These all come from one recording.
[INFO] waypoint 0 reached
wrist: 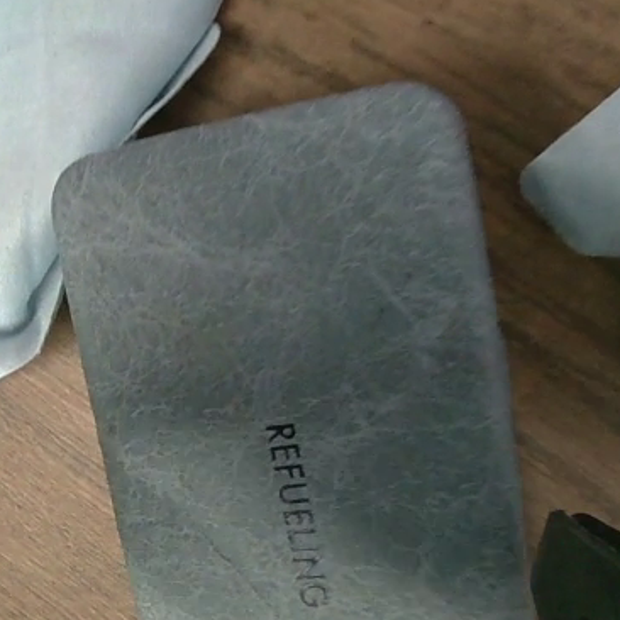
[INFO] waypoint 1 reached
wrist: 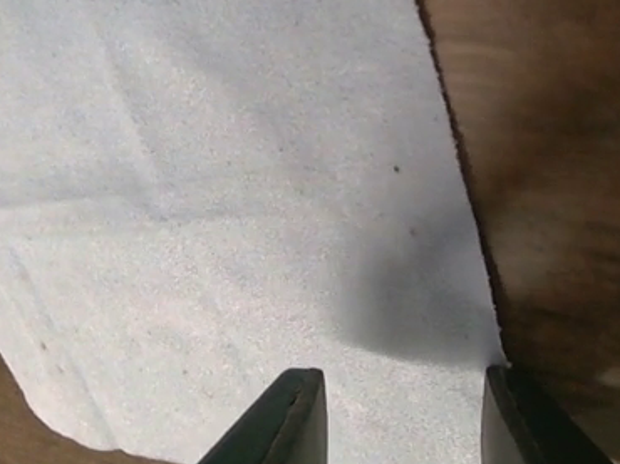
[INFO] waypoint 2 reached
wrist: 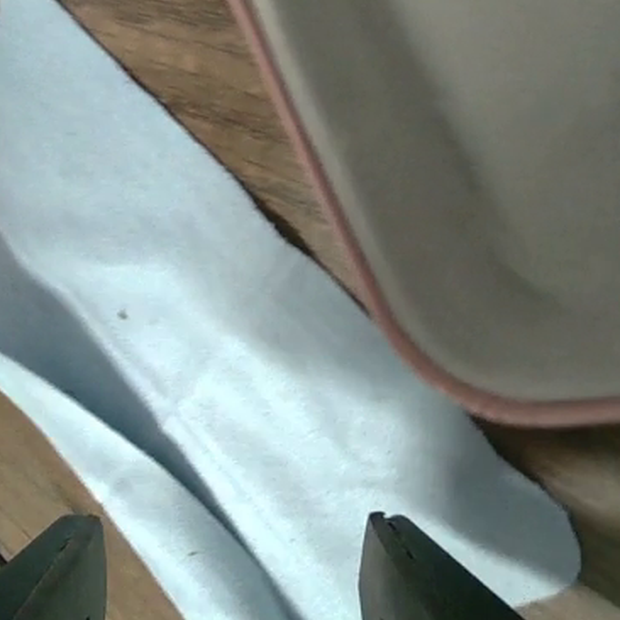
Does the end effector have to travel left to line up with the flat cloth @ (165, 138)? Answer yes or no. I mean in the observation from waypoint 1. Yes.
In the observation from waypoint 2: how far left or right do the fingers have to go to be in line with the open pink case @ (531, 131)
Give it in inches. Right 1.2 in.
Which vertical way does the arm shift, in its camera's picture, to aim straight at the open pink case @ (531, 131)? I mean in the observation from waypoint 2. Up.
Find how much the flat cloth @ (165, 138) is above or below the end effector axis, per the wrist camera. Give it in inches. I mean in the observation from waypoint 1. Up 1.2 in.
